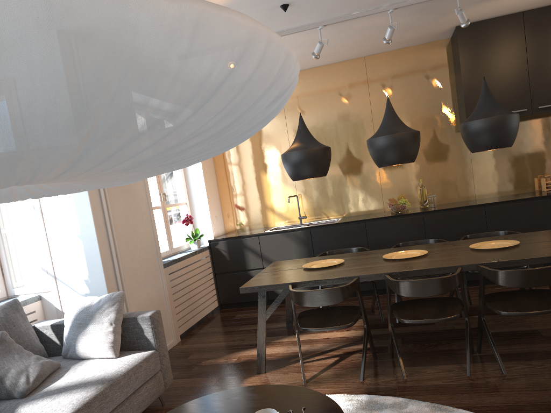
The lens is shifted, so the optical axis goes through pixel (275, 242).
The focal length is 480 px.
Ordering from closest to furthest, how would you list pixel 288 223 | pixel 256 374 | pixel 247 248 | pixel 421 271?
pixel 421 271 < pixel 256 374 < pixel 247 248 < pixel 288 223

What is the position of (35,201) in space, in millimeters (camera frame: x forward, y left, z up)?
(3803, 1916, 323)

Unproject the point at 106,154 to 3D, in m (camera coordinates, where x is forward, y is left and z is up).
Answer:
(0.82, 0.29, 0.15)

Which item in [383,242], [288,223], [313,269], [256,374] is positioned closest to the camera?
[256,374]

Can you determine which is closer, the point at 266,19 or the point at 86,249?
the point at 86,249

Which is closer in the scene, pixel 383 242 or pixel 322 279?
pixel 322 279

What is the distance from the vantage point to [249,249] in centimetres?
571

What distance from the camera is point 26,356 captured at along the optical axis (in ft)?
9.62

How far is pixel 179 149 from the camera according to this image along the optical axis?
3.17 ft

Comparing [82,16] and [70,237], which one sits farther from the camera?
[70,237]

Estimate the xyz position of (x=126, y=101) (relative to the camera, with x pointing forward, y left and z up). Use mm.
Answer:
(686, 215, 203)

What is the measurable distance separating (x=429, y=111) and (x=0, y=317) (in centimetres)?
490

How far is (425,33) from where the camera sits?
16.9 ft

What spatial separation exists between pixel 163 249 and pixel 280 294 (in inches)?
882

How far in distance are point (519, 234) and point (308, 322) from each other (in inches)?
80.6

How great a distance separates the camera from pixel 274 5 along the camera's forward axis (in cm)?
373

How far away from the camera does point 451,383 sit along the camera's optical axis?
118 inches

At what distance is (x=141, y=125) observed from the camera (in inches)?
29.9

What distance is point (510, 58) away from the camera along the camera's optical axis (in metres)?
4.98

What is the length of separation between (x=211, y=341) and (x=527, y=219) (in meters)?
3.47

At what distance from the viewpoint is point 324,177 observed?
6.08m

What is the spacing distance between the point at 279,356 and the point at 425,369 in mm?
1218

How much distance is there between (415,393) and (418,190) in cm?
341
